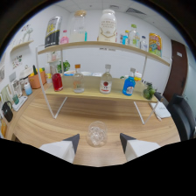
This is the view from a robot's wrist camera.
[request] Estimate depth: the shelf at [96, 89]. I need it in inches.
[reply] Roughly 11.4 in from the viewpoint.
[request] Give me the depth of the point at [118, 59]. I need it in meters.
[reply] Looks like 1.791 m.
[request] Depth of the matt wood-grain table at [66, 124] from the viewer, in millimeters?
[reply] Its depth is about 328 mm.
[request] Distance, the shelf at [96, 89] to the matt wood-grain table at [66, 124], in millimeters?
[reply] That's roughly 220 mm.
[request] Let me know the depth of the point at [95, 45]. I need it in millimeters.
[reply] Its depth is about 196 mm.
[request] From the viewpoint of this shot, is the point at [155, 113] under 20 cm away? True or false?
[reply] false
